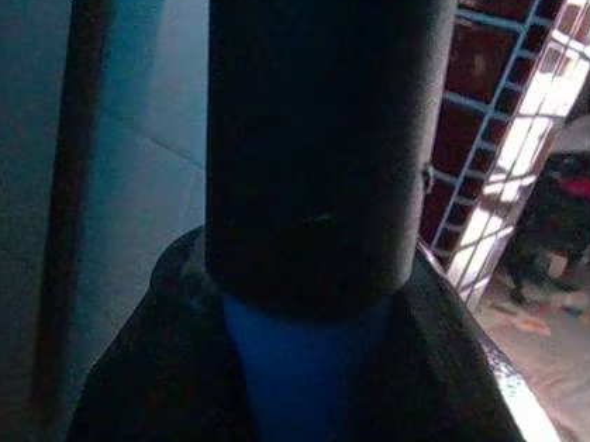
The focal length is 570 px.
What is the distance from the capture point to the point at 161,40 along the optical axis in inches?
21.08

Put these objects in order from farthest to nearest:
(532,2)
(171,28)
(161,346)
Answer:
1. (171,28)
2. (532,2)
3. (161,346)

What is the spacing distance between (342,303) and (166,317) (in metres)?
0.019

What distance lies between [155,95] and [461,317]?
0.530 m

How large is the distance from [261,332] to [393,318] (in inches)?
0.61

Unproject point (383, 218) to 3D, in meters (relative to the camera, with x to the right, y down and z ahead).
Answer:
(0.009, 0.000, 0.060)

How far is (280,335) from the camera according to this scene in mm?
63

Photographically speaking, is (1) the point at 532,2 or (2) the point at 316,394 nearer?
(2) the point at 316,394

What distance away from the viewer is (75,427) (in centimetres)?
6.1

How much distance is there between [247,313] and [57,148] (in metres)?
0.568

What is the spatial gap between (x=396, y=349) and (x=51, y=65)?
1.645 feet

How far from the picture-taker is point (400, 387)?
0.210 feet

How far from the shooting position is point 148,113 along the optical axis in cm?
56.5

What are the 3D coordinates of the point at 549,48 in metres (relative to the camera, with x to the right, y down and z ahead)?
(0.140, -0.095, 0.328)

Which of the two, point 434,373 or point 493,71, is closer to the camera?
point 434,373

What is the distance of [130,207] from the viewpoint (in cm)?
60.7

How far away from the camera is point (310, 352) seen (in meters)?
0.063

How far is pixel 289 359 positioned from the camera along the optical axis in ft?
0.209

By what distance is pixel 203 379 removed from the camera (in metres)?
0.060

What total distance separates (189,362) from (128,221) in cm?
57.8

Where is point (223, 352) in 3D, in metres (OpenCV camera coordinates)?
(-0.008, 0.015, 0.063)

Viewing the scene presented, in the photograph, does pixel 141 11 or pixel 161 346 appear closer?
pixel 161 346

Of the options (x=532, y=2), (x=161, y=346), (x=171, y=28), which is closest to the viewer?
(x=161, y=346)
